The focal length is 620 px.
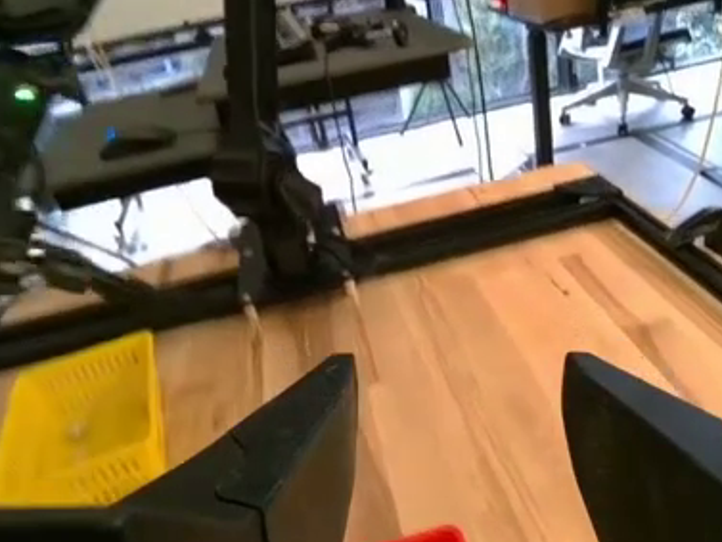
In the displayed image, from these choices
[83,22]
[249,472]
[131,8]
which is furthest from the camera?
[131,8]

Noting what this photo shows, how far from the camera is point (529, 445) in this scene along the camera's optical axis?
43.1 centimetres

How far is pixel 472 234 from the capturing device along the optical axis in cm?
69.5

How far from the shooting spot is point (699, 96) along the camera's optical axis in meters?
3.27

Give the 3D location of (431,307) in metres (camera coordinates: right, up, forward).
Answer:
(0.071, -0.036, 0.606)

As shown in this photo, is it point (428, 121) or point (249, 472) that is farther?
point (428, 121)

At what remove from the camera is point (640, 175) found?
270.1 cm

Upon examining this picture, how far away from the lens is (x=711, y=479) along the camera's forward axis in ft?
0.20

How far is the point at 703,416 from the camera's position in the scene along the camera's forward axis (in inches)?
2.96

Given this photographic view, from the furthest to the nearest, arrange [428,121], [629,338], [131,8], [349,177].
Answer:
[428,121] > [349,177] > [131,8] > [629,338]

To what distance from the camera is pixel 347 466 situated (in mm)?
94

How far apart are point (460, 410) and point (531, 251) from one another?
0.814 ft

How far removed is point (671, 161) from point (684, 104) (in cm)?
63.5

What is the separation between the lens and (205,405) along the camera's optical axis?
0.55 meters

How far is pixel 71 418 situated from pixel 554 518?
0.42 meters

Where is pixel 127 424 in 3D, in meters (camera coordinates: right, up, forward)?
(-0.198, -0.131, 0.545)

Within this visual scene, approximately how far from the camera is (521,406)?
0.47 metres

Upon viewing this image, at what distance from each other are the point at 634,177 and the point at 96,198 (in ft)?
7.77

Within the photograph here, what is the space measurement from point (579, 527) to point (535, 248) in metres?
0.35

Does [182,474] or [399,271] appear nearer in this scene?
[182,474]

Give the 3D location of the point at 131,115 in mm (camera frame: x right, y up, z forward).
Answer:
(-456, 310, 1274)

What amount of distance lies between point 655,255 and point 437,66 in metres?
0.54

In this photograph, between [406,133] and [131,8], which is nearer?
[131,8]
